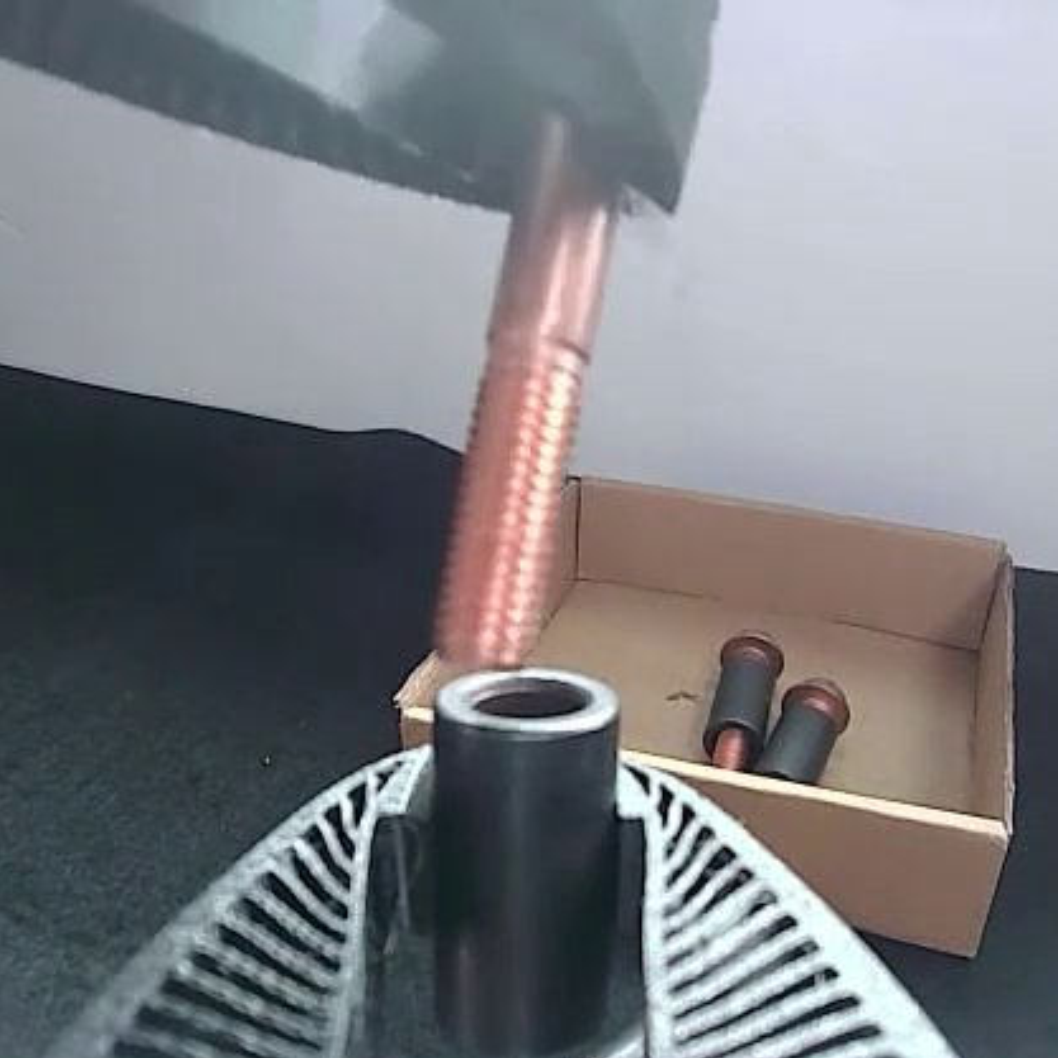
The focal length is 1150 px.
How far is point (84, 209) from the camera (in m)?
0.570
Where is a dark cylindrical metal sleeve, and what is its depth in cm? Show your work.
Position in the image: (523, 742)
Edge pixels: (525, 671), (525, 1051)
Size in pixels = 1051 - 671 = 380 px
Physical size ≈ 4.0 cm
Distance from the camera = focal length · physical size / size in pixels = 1150 · 4.0 / 380 = 12.1 cm
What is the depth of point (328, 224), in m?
0.518
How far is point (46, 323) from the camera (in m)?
0.617
